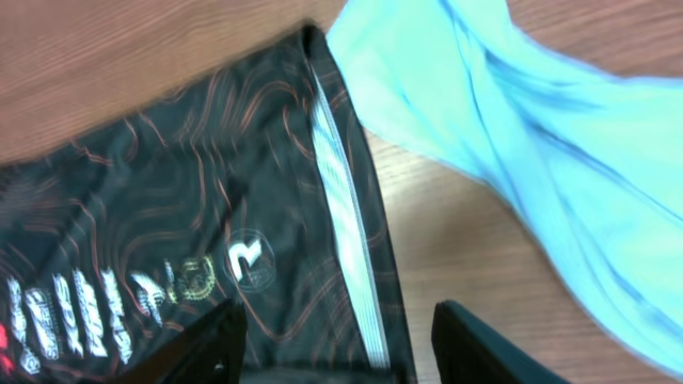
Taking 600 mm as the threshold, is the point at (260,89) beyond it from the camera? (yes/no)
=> No
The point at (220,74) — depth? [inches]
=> 10.1 in
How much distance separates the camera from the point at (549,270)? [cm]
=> 20.6 cm
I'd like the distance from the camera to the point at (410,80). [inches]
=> 8.1 in
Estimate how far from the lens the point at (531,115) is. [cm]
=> 18.6 cm
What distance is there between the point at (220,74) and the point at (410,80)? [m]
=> 0.141 m
